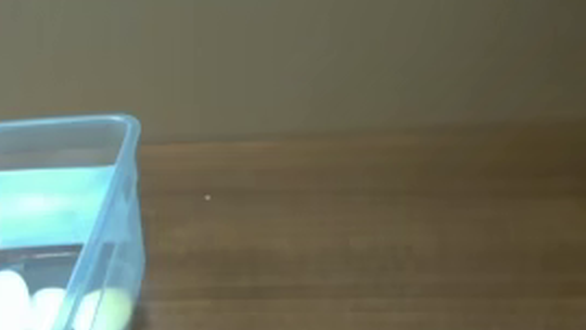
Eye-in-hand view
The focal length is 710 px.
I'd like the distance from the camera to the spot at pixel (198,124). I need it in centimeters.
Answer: about 63.3 centimeters
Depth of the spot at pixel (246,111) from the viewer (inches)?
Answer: about 24.6 inches
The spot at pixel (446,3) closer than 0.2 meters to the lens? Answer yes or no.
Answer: no
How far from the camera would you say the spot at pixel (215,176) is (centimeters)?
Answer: about 57.1 centimeters
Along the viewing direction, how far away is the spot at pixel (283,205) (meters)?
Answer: about 0.525 meters
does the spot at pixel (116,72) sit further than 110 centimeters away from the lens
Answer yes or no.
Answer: no
